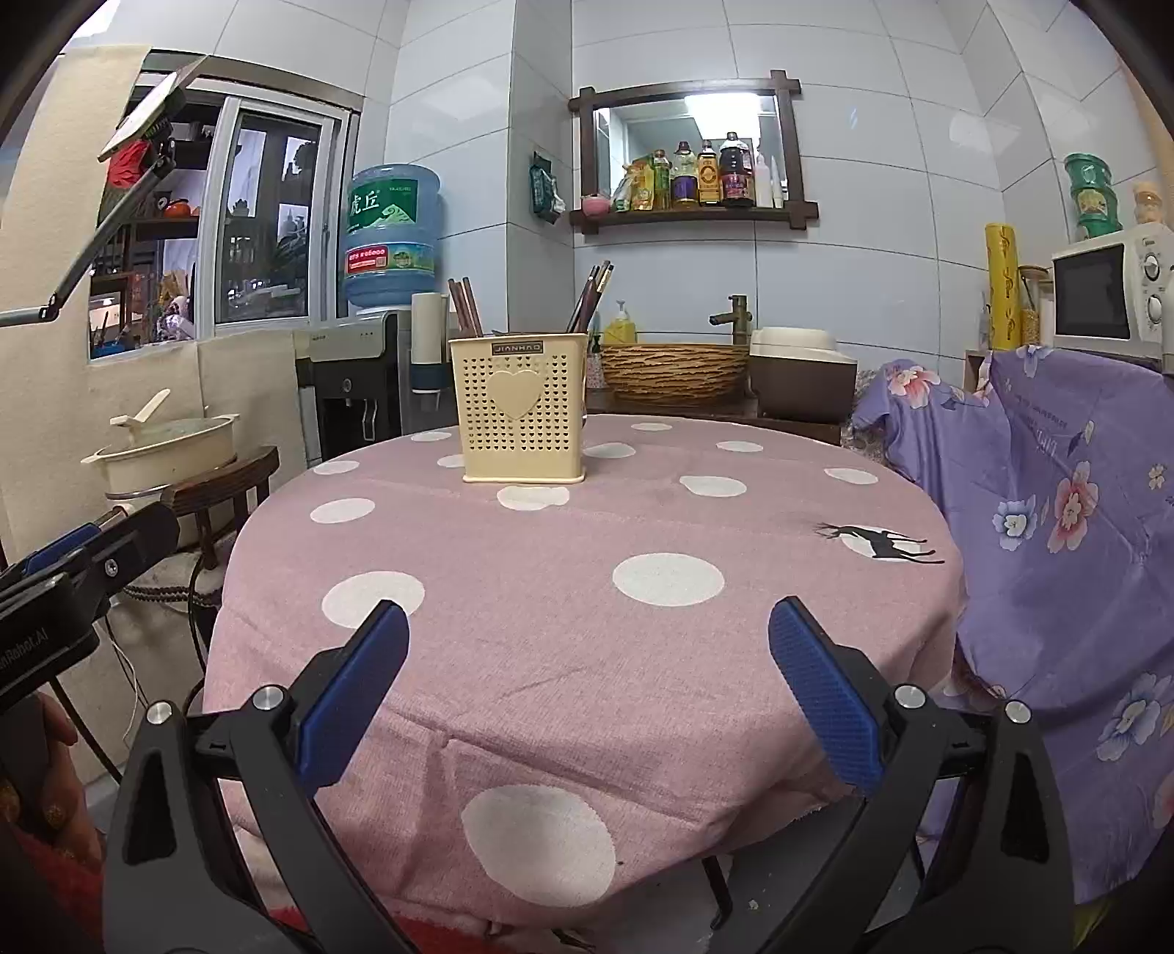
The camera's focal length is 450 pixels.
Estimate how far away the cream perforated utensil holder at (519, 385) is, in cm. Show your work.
Real size ≈ 13.1 cm
Edges: (458, 408), (582, 408)
Size in pixels = 582 - 458 = 124 px
Depth = focal length · real size / size in pixels = 450 · 13.1 / 124 = 47.5 cm
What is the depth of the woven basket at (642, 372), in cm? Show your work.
Real size ≈ 13.3 cm
Edges: (675, 343), (675, 403)
Size in pixels = 403 - 343 = 60 px
Depth = focal length · real size / size in pixels = 450 · 13.3 / 60 = 99.8 cm
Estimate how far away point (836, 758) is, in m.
0.07
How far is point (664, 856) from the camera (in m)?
0.14
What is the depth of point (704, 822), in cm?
13.8
